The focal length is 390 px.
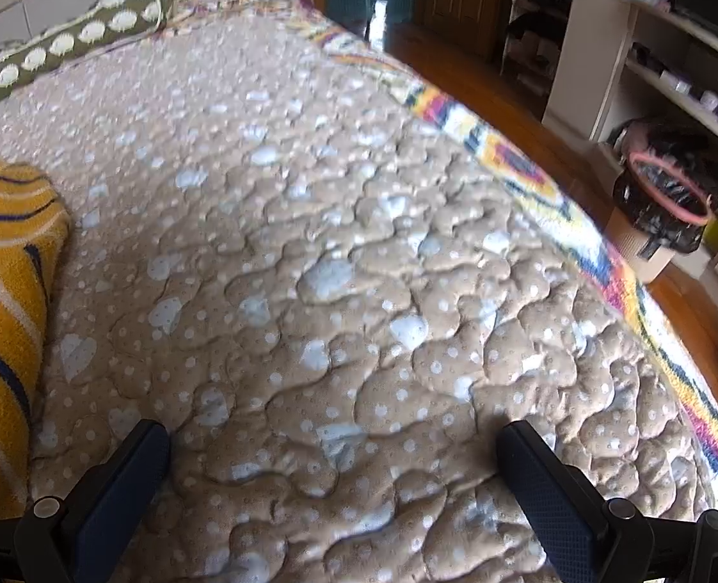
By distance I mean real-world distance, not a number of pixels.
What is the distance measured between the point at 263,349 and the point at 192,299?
0.036 metres

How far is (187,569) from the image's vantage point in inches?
3.04

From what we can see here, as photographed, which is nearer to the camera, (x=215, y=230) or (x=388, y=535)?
(x=388, y=535)

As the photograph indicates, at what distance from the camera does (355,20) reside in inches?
100.04

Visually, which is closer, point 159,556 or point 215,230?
point 159,556

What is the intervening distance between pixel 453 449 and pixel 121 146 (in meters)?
0.260

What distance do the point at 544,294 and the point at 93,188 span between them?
23.9 cm

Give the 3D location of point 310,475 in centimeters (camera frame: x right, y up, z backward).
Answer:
(-1.3, -5.0, -9.8)

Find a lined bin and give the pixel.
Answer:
[661,208]

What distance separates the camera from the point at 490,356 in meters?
0.124

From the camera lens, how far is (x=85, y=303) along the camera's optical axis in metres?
0.132

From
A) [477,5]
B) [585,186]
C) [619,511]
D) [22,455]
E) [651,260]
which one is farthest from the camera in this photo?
[477,5]

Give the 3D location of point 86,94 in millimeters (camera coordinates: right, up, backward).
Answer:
(-282, 213, -301)

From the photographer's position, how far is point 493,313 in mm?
135

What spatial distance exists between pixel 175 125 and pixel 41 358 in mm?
184

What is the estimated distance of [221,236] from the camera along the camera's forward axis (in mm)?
156

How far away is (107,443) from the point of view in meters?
0.098

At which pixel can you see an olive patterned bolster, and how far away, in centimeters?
(52, 48), 38.0 centimeters

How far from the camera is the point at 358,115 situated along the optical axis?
23.0 centimetres
